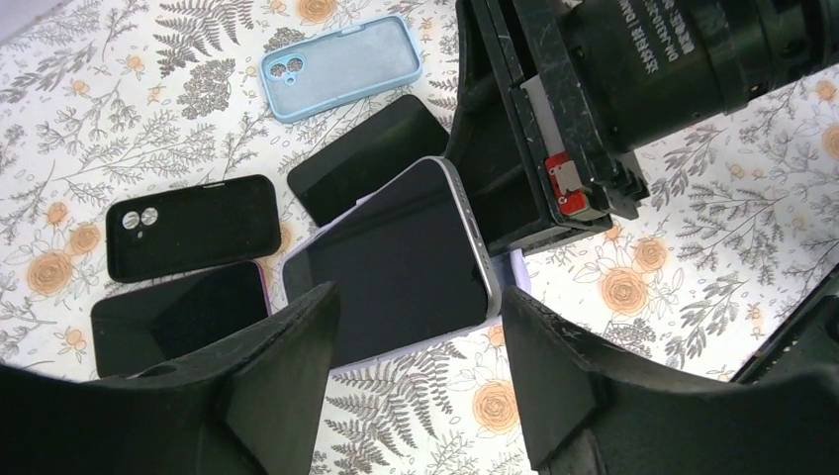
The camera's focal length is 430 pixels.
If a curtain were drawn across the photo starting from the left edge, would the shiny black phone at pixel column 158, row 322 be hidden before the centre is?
yes
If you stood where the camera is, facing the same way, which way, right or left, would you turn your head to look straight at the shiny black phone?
left
